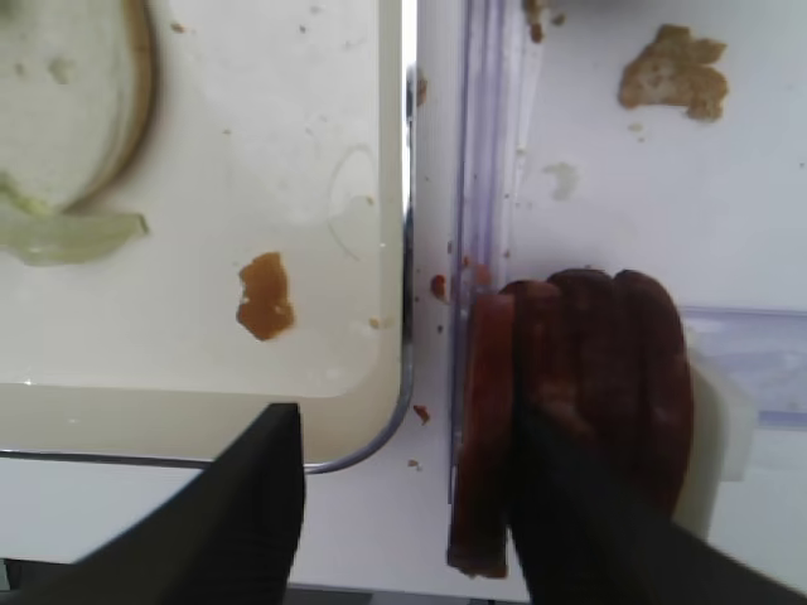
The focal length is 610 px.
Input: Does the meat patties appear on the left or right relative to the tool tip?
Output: right
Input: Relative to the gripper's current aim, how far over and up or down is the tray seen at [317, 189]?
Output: left by 2.4 cm, up by 3.0 cm
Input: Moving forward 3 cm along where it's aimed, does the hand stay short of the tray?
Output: yes
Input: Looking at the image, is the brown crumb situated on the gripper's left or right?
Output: left
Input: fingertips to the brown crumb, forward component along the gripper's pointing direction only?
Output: 6.0 cm
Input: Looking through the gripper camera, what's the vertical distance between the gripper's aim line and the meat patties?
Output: up by 0.3 cm
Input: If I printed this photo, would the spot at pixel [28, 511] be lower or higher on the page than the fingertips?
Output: lower
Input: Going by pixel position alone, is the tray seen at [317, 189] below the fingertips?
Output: no
